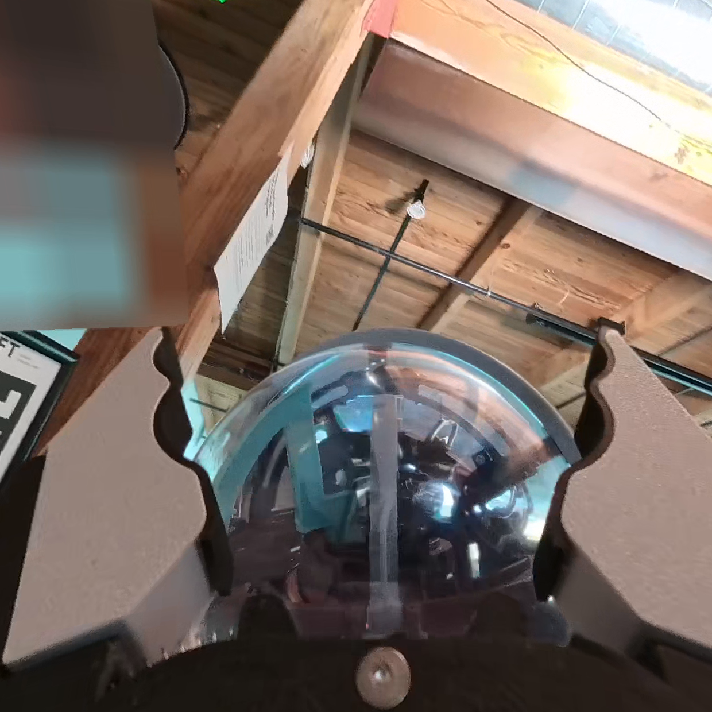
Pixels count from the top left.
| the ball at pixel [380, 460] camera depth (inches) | 6.2 |
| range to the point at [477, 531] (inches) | 5.6 |
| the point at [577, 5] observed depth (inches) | 52.3 |
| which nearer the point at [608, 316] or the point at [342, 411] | point at [342, 411] |
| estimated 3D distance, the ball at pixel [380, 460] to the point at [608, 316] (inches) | 158.5 |
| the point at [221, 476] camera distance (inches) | 6.8 |
